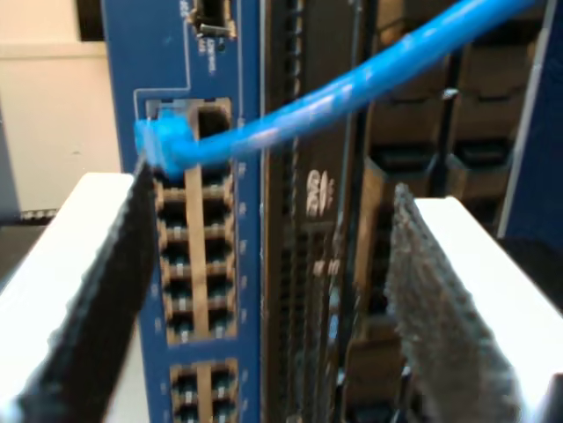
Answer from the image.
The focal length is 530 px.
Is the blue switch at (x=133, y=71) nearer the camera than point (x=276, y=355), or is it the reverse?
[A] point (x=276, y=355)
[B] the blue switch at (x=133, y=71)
[B]
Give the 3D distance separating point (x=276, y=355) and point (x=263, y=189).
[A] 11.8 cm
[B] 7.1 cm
[B]
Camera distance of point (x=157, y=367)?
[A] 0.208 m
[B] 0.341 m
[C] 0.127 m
[A]
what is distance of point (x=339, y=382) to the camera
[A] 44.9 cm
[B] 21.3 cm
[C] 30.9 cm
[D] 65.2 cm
[B]
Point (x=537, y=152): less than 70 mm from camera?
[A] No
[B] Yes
[A]
